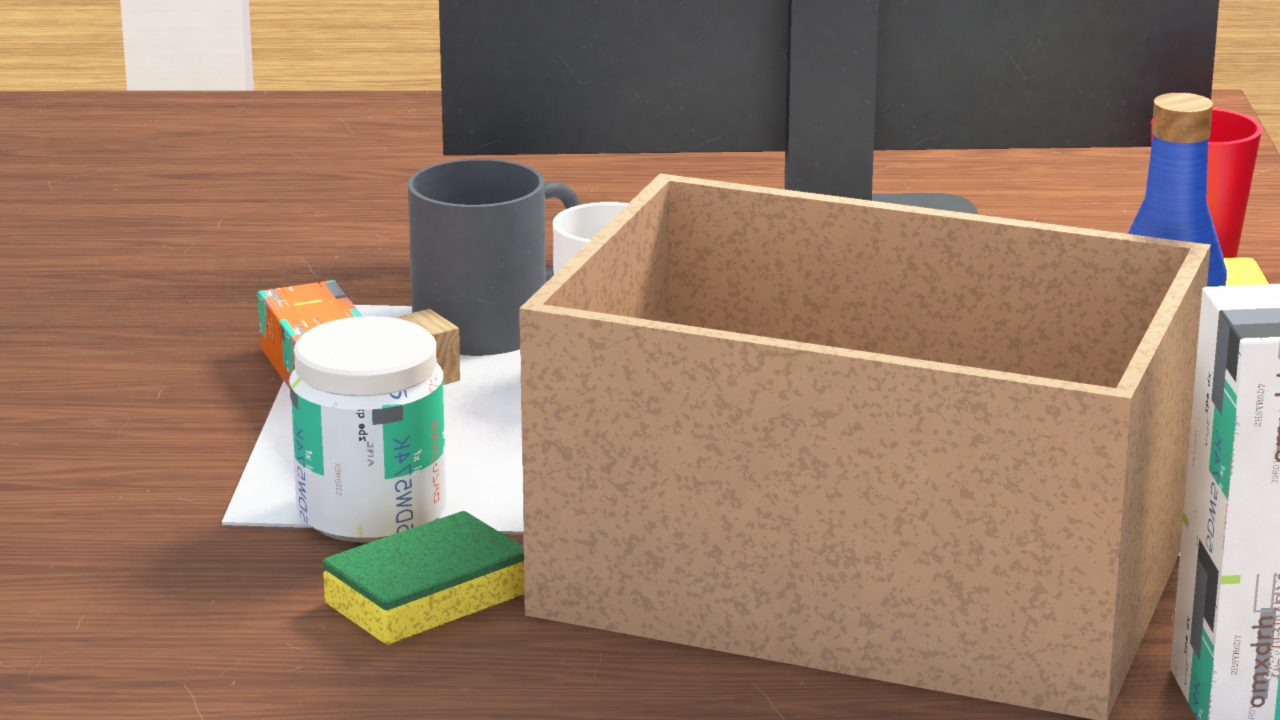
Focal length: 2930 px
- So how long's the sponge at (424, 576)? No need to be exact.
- 0.1 m
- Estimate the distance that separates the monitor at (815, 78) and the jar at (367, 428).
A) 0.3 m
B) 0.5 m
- B) 0.5 m
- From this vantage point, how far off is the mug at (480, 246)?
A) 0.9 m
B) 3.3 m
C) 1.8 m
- C) 1.8 m
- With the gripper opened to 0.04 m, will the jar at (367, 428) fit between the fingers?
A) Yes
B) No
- B) No
